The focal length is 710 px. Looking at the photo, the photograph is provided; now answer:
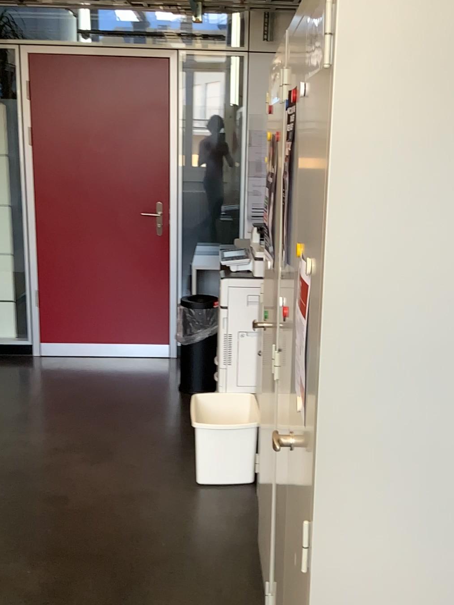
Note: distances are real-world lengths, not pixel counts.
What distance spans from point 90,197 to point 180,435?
1.92 metres

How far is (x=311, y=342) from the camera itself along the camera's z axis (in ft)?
3.97

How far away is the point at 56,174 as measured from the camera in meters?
4.93

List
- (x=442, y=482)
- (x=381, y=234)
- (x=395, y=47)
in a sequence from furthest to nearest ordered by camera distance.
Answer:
(x=442, y=482), (x=381, y=234), (x=395, y=47)

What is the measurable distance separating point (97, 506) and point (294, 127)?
2.12 m

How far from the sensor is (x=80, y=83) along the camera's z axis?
482cm

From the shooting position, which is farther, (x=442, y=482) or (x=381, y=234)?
(x=442, y=482)

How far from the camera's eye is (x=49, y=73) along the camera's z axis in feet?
15.7

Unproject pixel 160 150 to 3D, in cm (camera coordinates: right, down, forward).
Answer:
(-46, -105, 491)

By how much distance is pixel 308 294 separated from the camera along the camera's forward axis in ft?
4.08

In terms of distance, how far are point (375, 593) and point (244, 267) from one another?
2.19m

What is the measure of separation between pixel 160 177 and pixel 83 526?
2.64 m

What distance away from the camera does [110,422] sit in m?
4.08

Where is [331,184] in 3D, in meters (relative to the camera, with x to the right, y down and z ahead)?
(0.15, -0.17, 1.02)

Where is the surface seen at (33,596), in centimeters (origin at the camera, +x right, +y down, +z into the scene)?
(-68, 103, 256)

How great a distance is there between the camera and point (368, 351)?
1.07 m

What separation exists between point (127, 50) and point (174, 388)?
7.46 feet

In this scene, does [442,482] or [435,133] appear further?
[442,482]

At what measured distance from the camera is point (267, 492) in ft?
7.61

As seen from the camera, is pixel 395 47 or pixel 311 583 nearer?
pixel 395 47

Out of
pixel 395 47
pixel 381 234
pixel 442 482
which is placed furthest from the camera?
pixel 442 482

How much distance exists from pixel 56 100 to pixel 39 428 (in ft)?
7.35

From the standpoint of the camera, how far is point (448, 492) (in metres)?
1.12
